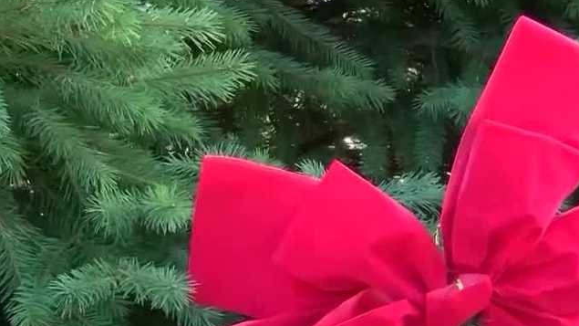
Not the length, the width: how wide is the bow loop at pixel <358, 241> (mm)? Looks like 51 millimeters.
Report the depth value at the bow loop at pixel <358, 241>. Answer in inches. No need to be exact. I'd say 27 inches.
